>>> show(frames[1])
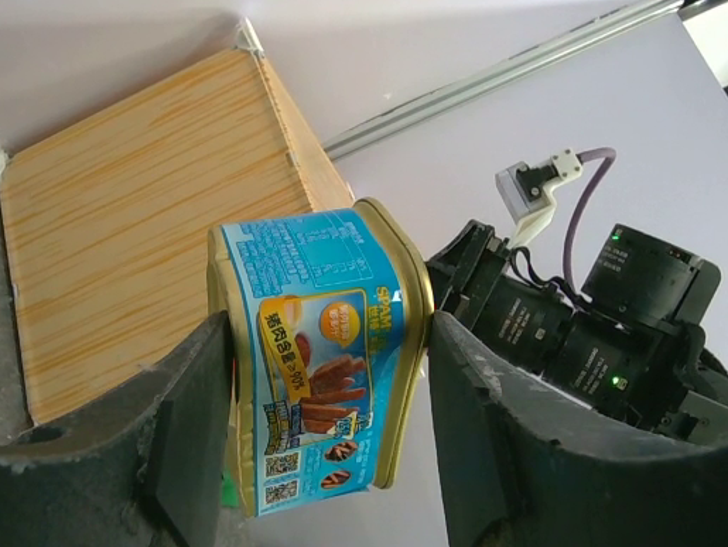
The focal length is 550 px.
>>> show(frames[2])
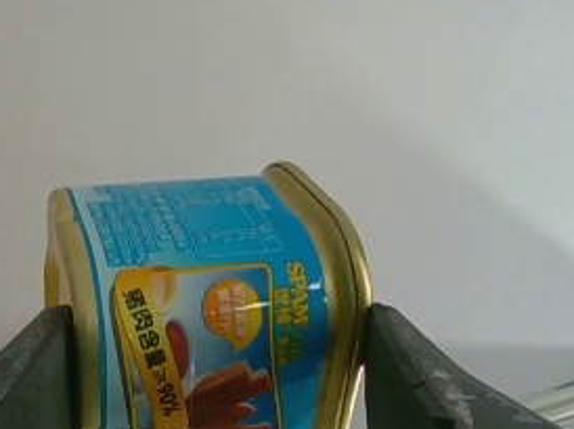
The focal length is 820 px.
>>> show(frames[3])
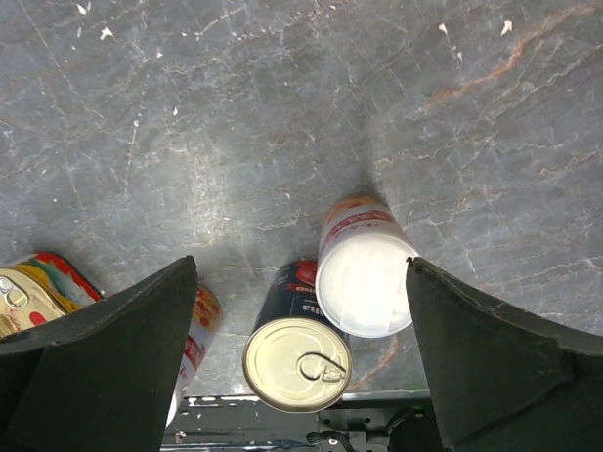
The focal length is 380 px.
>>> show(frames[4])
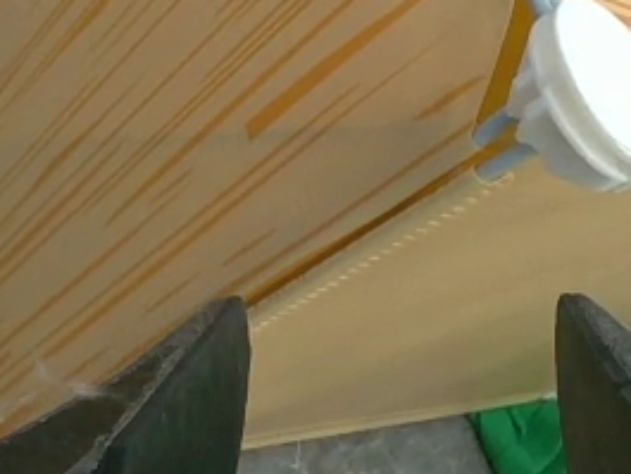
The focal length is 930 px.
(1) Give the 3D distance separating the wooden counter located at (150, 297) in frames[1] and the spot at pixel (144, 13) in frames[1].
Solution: About 25.7 cm
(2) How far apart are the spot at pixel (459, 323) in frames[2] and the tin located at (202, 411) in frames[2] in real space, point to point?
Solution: About 58.8 cm
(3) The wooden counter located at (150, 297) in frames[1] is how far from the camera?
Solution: About 49.2 cm
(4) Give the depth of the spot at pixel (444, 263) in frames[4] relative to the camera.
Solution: About 23.5 cm
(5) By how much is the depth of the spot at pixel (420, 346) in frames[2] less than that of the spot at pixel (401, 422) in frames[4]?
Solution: 40.7 cm
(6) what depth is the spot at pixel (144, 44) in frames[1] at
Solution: About 51.4 cm
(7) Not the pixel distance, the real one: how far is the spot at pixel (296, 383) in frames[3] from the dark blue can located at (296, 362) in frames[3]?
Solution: About 1.6 cm
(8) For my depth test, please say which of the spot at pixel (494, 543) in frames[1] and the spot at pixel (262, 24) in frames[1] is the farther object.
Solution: The spot at pixel (262, 24) in frames[1]
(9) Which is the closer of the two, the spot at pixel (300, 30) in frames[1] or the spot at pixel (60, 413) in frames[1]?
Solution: The spot at pixel (60, 413) in frames[1]
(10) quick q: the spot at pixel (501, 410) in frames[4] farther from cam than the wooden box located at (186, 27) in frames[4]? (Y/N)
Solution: Y
